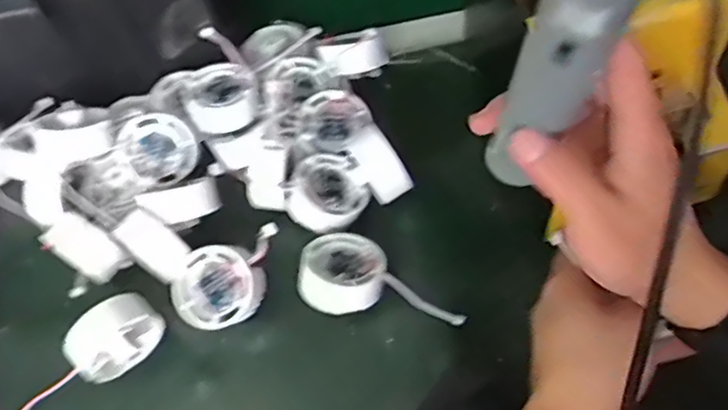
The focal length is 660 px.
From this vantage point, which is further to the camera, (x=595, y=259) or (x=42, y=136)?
(x=42, y=136)

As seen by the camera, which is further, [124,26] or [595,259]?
[124,26]

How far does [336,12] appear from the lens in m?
0.938

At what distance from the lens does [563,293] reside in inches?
14.34

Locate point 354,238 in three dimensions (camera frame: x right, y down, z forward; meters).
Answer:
(-0.007, 0.024, 0.464)

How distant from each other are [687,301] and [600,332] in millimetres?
43

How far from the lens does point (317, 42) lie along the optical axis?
0.551 meters

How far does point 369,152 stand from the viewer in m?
0.453

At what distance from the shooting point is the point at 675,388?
38.1 centimetres

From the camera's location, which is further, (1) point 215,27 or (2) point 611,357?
(1) point 215,27

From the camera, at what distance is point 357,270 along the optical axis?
0.441 m

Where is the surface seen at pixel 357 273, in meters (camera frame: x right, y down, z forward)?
(-0.004, 0.045, 0.437)

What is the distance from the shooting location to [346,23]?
0.942m

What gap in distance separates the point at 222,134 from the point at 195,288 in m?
0.123

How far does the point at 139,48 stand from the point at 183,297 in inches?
7.86

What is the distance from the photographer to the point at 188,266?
0.449 metres

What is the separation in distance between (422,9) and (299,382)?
58.8 centimetres

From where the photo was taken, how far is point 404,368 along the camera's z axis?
431 mm

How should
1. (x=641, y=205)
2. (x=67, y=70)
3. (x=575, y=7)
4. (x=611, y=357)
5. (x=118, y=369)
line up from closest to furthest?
(x=575, y=7) → (x=641, y=205) → (x=611, y=357) → (x=118, y=369) → (x=67, y=70)

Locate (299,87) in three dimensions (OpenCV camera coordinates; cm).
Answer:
(-5.1, -9.3, 52.2)

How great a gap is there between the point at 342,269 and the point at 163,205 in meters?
0.137

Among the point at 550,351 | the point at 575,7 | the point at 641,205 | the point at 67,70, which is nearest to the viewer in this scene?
the point at 575,7

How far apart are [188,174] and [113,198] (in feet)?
0.221
